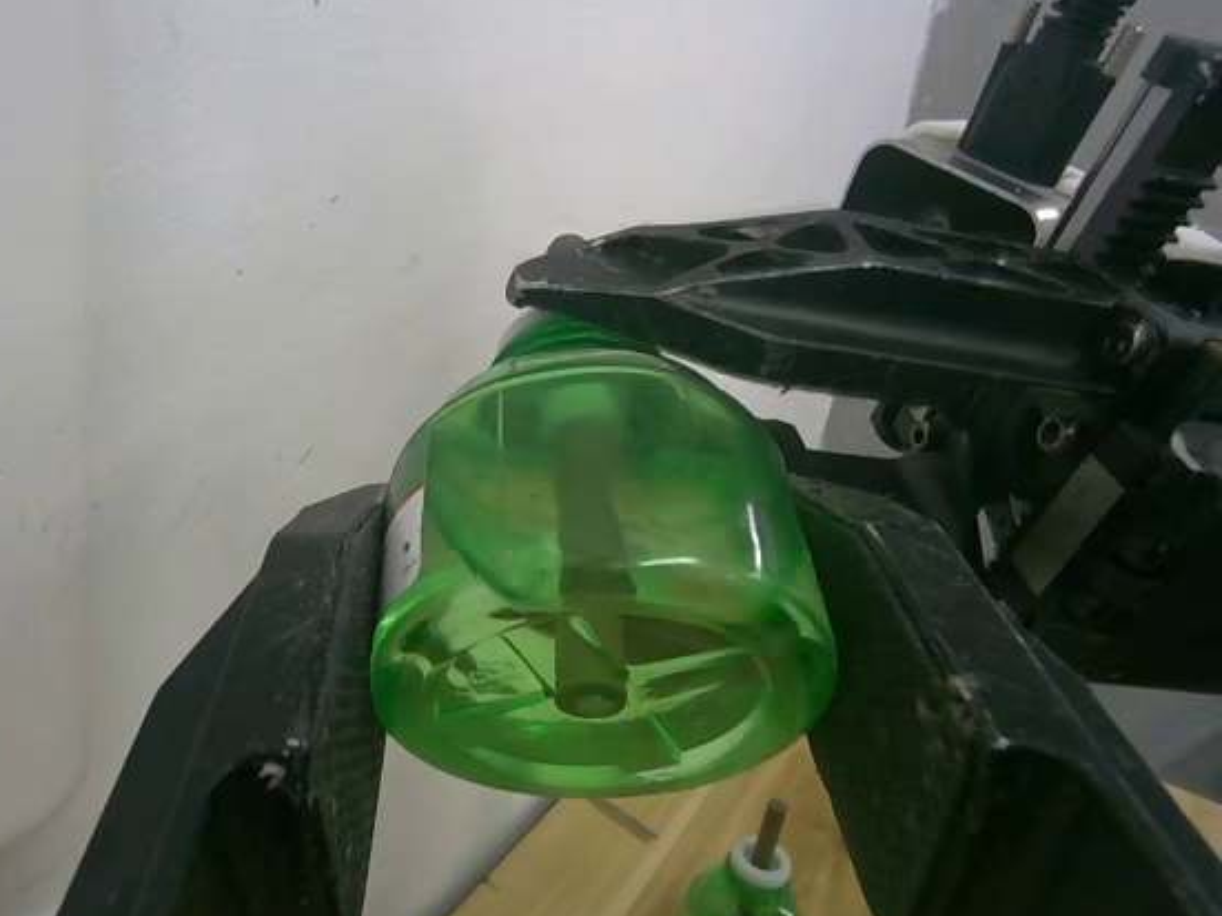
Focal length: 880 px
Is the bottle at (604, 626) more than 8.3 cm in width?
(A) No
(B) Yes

A

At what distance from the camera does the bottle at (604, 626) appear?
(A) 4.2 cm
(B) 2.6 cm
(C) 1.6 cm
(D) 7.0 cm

D

